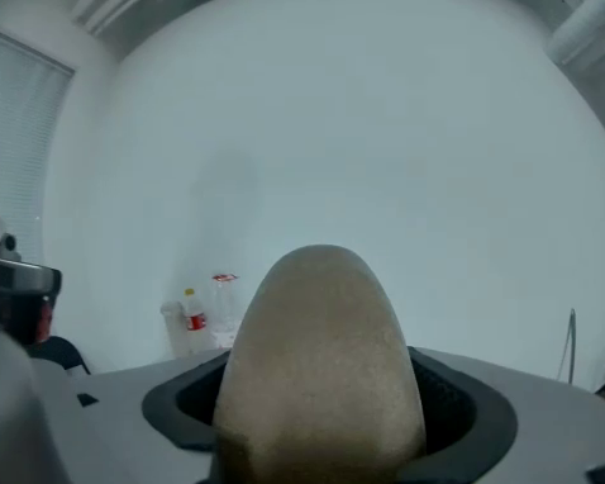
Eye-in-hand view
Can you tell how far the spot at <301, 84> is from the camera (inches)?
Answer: Roughly 21.5 inches from the viewpoint.
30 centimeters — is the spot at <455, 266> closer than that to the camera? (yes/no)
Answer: no
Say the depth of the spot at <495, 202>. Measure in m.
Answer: That's 0.413 meters.
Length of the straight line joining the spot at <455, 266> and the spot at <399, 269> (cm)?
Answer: My estimate is 17.3 centimeters.
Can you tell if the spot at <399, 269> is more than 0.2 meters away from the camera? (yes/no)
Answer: yes
